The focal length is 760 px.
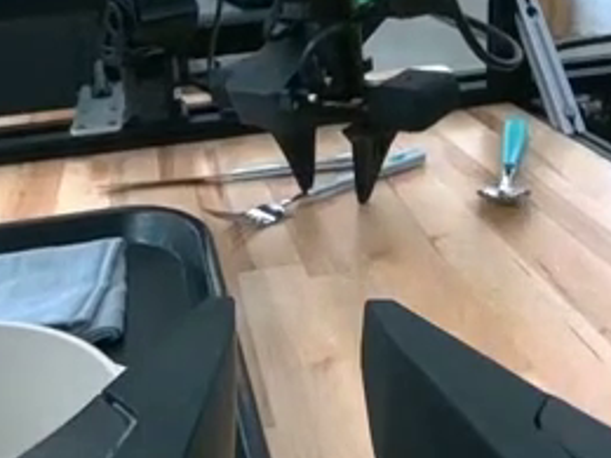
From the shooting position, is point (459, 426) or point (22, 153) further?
point (22, 153)

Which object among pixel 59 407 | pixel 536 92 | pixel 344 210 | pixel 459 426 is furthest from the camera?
pixel 536 92

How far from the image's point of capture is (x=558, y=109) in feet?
2.334

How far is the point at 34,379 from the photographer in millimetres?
333

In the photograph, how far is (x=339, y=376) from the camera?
1.322 feet

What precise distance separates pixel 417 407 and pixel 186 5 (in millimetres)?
603

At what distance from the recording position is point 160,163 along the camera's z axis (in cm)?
66.0

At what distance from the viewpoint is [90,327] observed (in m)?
0.425

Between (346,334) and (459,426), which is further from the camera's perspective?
(346,334)

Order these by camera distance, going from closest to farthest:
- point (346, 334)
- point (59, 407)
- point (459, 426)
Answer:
point (459, 426), point (59, 407), point (346, 334)

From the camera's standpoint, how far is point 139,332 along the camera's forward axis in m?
0.436

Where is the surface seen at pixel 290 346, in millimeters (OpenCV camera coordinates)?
(-10, 65, 427)

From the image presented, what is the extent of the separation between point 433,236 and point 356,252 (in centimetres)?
5.7

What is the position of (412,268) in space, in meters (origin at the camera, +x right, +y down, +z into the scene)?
(0.066, 0.025, 0.497)

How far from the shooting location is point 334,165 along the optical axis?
0.643m

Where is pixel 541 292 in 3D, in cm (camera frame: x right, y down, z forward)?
(13.8, 3.7, 46.9)

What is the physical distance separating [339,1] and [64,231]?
24.9cm

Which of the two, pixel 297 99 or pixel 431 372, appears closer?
pixel 431 372

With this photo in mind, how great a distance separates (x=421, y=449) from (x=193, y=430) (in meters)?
0.028

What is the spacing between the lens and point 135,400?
74 mm

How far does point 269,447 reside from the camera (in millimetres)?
356

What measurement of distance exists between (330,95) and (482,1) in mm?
365

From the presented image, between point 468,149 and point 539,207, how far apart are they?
4.68 inches
